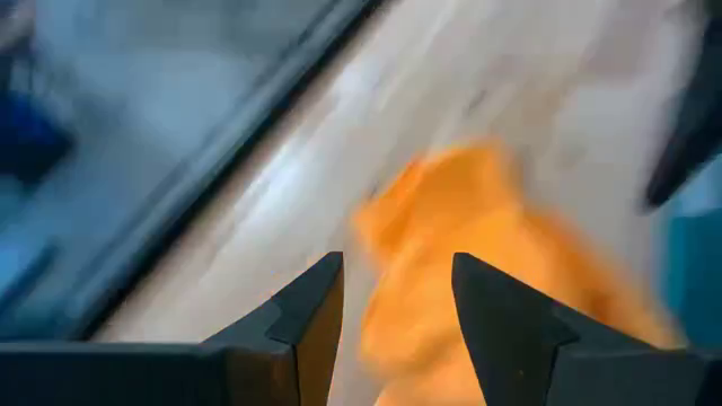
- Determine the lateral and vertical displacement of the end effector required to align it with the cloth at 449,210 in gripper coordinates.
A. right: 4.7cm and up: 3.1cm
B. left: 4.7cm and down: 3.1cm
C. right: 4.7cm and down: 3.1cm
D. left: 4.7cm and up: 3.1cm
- C
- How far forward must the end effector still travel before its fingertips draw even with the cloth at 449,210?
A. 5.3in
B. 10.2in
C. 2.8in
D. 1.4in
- A
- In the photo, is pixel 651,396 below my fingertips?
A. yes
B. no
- A
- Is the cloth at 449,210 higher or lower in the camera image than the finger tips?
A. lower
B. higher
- B
